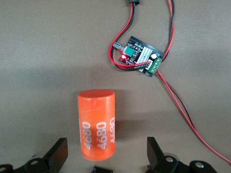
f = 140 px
Depth of the spot at x=130, y=62 from the viewer? Measure in cm. Answer in a sentence.
Answer: The camera is 18.5 cm from the spot at x=130, y=62.
The orange cylinder @ x=96, y=124 closer than the spot at x=181, y=75? Return a boolean.
Answer: true
Give me the range from the camera to the spot at x=150, y=134. Measure in cm. Answer in a sentence.
Answer: It's about 21.1 cm away.
Any idea how far the spot at x=86, y=9 is from the orange cylinder @ x=96, y=124? Measure in cm. Answer in a sentence.
Answer: It's about 14.5 cm.
How much distance lies between the spot at x=185, y=152 and the spot at x=130, y=62, point to point? Measure in cm. Answer in a sentence.
Answer: I'd say 16.4 cm.
distance from camera to the spot at x=21, y=54? Measure in cm. Answer in a sentence.
Answer: Its depth is about 19.2 cm.
How far does the spot at x=185, y=152 lie from the point of view of this shot? Measure in cm. Tell me briefly.
Answer: Approximately 21.6 cm.
camera-to-spot at x=176, y=132 minus camera-to-spot at x=86, y=9? Measure in cm. Tell me briefly.
Answer: Close to 3.2 cm.
